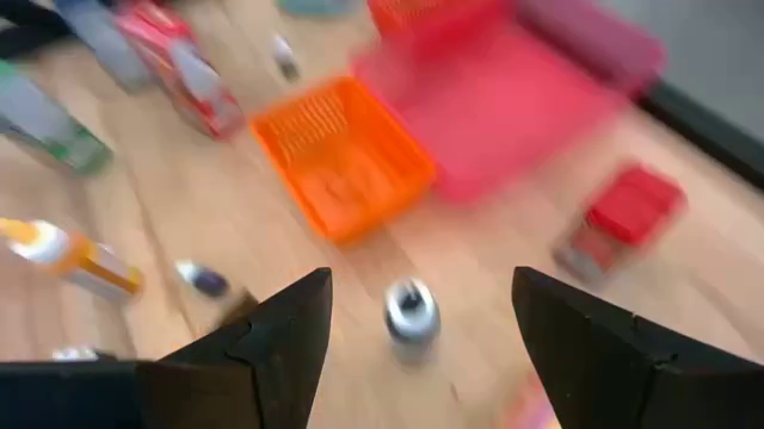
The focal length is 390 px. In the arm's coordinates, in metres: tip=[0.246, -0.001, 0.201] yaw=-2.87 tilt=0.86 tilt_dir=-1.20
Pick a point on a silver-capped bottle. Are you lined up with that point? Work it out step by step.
Silver-capped bottle: at (408, 312)
Where the gripper would land if lowered vertically: (431, 372)
Error right in the picture ≈ -0.011 m
Error up in the picture ≈ 0.025 m
Picture right, in the arm's axes = (cos(yaw), sin(yaw)) = (cos(-2.87), sin(-2.87)) = (-0.963, -0.268)
Picture up, in the arm's axes = (-sin(yaw), cos(yaw)) = (0.268, -0.963)
Move = error right × picture right + error up × picture up = -0.011 × (-0.963, -0.268) + 0.025 × (0.268, -0.963) = (0.017, -0.021) m
Goal = tip + move = (0.246, -0.001) + (0.017, -0.021) = (0.263, -0.022) m
Length of the move = √(0.017² + (-0.021)²) = 0.027 m
Lined up (within 0.02 m)? 0.027 ≥ 0.02, so no
